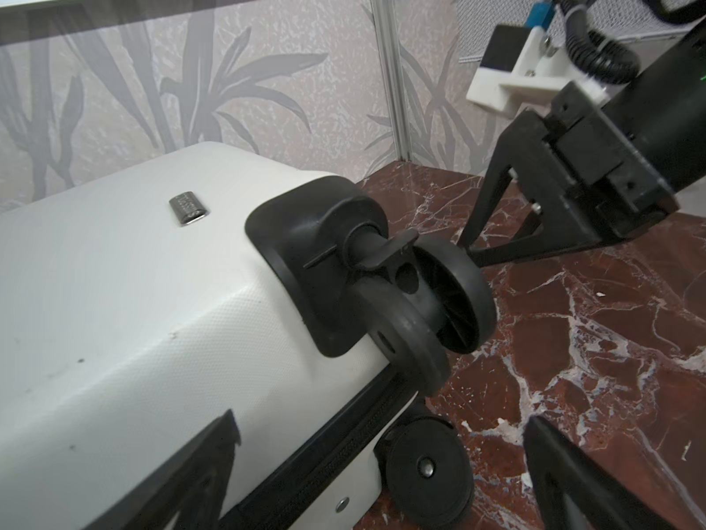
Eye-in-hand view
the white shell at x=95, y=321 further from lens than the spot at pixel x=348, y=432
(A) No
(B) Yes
(A)
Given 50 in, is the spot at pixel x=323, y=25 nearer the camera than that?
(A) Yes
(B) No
(A)
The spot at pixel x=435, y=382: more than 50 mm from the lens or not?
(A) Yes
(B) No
(A)
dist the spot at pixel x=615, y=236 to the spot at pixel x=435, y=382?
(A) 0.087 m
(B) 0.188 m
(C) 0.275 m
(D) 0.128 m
(D)
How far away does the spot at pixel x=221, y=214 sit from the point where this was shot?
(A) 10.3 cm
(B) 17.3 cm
(B)
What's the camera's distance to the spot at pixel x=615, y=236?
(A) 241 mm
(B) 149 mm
(B)
